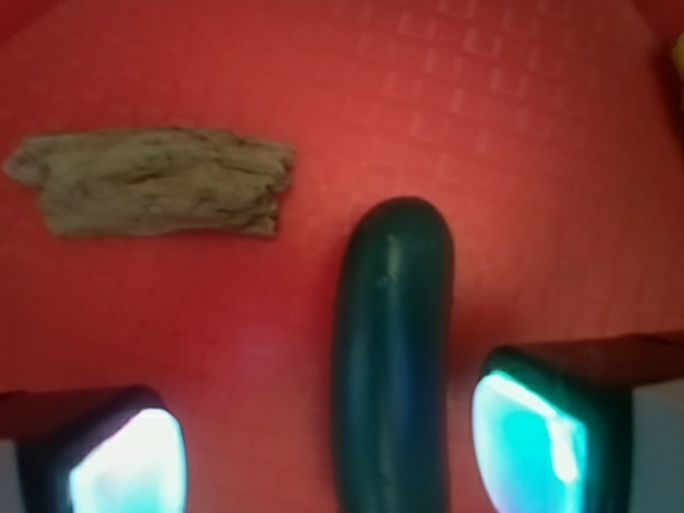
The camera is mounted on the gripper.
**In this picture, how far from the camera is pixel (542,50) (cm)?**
10.2

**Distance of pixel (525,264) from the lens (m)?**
0.099

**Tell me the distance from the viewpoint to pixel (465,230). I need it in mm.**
99

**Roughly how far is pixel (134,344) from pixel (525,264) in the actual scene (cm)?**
10.1

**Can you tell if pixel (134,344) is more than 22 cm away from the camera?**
No

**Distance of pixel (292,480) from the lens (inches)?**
3.7

